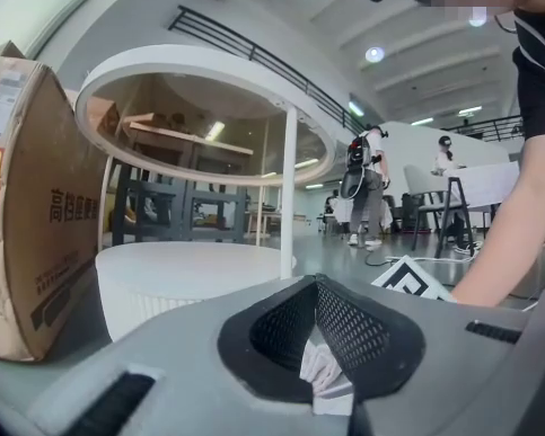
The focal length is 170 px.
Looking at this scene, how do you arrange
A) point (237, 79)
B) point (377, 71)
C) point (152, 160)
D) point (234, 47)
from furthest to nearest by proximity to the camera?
point (377, 71)
point (234, 47)
point (152, 160)
point (237, 79)

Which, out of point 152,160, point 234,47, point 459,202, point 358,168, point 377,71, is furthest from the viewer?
point 377,71

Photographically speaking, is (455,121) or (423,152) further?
(455,121)

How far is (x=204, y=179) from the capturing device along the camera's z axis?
2.230ft

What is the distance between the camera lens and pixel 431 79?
3.373 meters

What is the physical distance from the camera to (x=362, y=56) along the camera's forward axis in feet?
12.355

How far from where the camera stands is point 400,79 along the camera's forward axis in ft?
13.154

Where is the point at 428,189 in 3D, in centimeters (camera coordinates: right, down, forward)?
(116.6, -18.1, 95.0)

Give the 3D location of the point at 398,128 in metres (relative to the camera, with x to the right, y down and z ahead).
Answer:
(3.775, -2.673, 3.825)

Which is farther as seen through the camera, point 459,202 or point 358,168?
point 358,168

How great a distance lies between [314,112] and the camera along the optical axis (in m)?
0.187

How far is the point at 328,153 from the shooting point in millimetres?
312

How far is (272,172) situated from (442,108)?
9912mm

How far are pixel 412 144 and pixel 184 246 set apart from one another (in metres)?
5.554

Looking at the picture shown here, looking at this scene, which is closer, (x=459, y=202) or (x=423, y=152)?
(x=459, y=202)

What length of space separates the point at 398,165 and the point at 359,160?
3392mm

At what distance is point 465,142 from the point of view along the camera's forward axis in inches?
90.47

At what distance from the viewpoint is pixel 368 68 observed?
4168 millimetres

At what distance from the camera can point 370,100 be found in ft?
16.157

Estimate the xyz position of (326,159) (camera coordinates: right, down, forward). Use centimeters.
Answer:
(11.7, -12.9, 34.6)

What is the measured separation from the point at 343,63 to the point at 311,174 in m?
6.405

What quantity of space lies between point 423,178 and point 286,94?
1405 millimetres

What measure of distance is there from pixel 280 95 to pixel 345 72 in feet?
21.206
